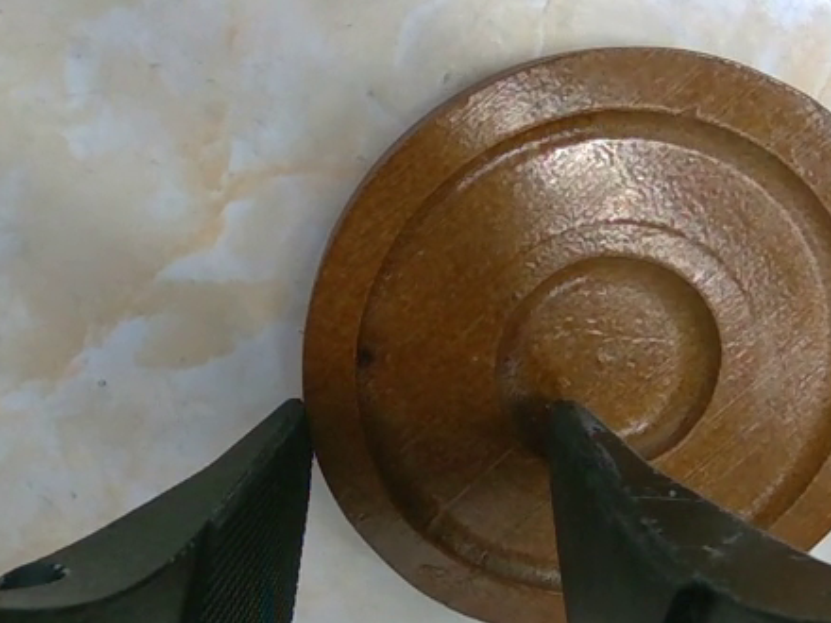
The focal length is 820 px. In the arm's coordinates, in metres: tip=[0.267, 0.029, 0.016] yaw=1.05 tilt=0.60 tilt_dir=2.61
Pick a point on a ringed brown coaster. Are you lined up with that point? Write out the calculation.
Ringed brown coaster: at (620, 246)
Where the gripper would land if it went straight down: (431, 423)
Error right in the picture ≈ 0.032 m
Error up in the picture ≈ 0.033 m
Picture right, in the arm's axes = (cos(yaw), sin(yaw)) = (cos(1.05), sin(1.05)) = (0.498, 0.867)
Picture up, in the arm's axes = (-sin(yaw), cos(yaw)) = (-0.867, 0.498)
Move = error right * picture right + error up * picture up = 0.032 * (0.498, 0.867) + 0.033 * (-0.867, 0.498) = (-0.013, 0.044) m
Target = tip + move = (0.267, 0.029) + (-0.013, 0.044) = (0.254, 0.073) m
Length of the move = sqrt((-0.013)^2 + 0.044^2) = 0.046 m
Lined up (within 0.02 m)? 0.046 >= 0.02, so no
